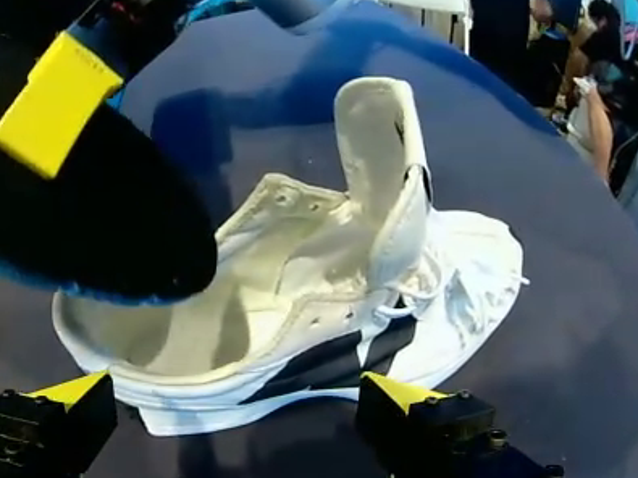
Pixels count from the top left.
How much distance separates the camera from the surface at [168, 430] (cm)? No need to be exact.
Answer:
17 centimeters
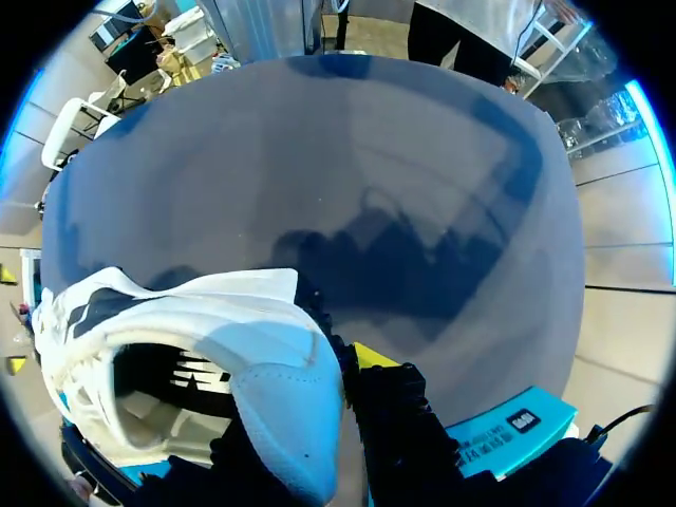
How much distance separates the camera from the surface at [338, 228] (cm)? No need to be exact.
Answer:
26 centimeters
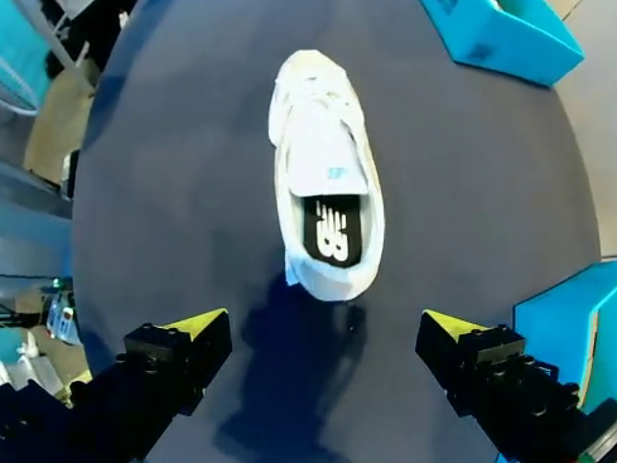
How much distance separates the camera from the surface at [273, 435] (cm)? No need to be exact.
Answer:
26 centimeters
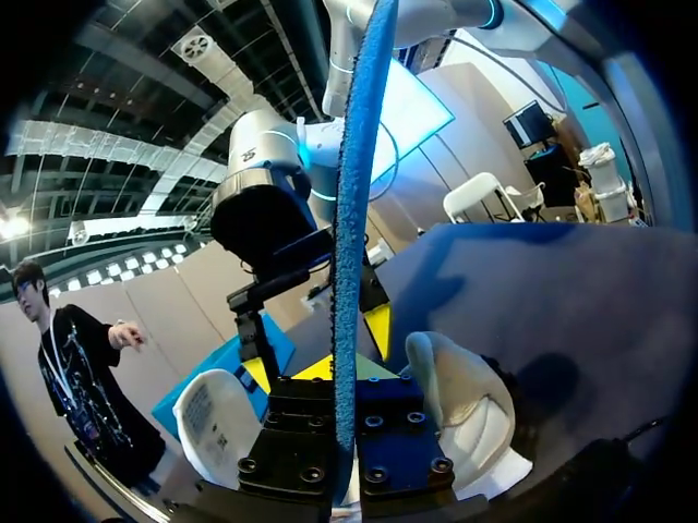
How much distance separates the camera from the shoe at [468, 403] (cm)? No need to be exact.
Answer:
7 centimeters
